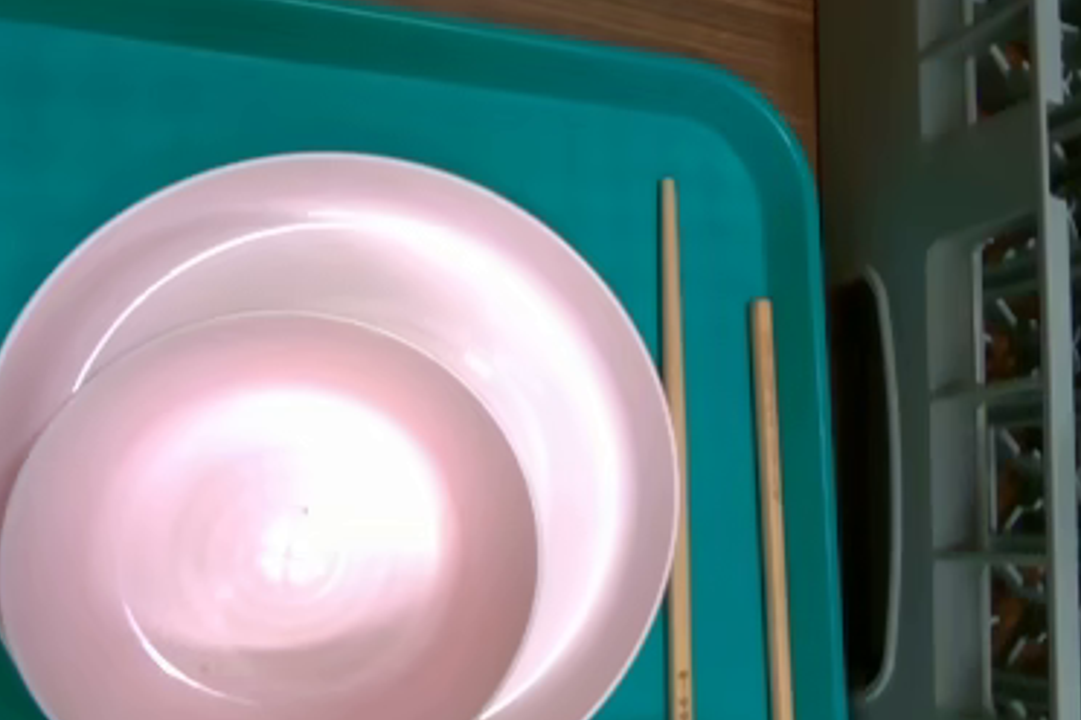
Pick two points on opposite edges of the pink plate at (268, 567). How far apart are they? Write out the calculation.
Actual size ~ 13.4 cm
Edges: (18, 476), (519, 643)
Size in the image = sqrt((519 - 18)**2 + (643 - 476)**2) = 528 px
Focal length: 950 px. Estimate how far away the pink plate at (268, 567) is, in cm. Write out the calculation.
Distance from the camera = focal length * actual size / size in the image = 950 * 13.4 / 528 = 24.1 cm
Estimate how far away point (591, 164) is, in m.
0.315
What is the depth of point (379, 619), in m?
0.275
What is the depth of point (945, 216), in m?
0.307
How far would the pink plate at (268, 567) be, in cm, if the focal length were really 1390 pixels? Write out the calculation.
Distance from the camera = focal length * actual size / size in the image = 1390 * 13.4 / 528 = 35.3 cm
